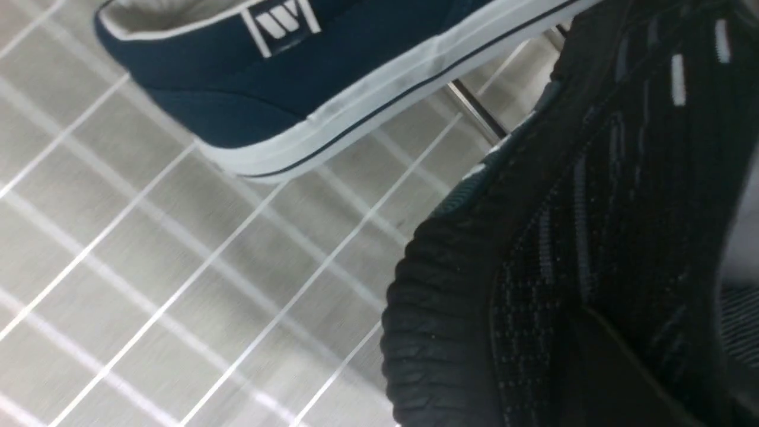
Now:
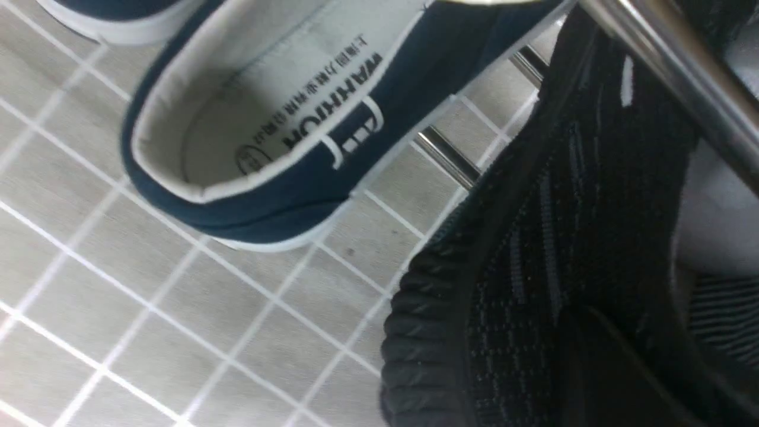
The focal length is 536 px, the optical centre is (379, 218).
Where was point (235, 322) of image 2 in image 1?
[307, 263]
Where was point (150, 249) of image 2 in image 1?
[235, 187]
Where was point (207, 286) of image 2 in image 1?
[284, 226]
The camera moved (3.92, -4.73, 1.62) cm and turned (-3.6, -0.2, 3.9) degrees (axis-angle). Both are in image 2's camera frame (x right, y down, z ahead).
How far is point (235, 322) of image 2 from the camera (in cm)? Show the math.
Match in image 1: (307, 263)
Lens distortion: small
Corrected for the turn = (307, 263) rotated by (3.6, 0.2, -3.9) degrees = (311, 234)
Disparity in y = 234 - 322 = -88 px
Pixels from centre = 234 - 218 = 16 px
Depth = (focal length * move down - pixels from centre * move ahead) / disparity = (536 * (-4.73) - 16 * 1.62) / (-88) = (-2535.28 - 25.92) / (-88) = -2561.2 / (-88) = 29.1 cm
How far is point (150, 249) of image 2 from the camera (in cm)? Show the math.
Match in image 1: (235, 187)
Lens distortion: small
Corrected for the turn = (235, 187) rotated by (3.6, 0.2, -3.9) degrees = (233, 163)
Disparity in y = 163 - 249 = -86 px
Pixels from centre = 163 - 218 = -55 px
Depth = (focal length * move down - pixels from centre * move ahead) / disparity = (536 * (-4.73) - (-55) * 1.62) / (-86) = (-2535.28 - (-89.1)) / (-86) = -2446.18 / (-86) = 28.4 cm
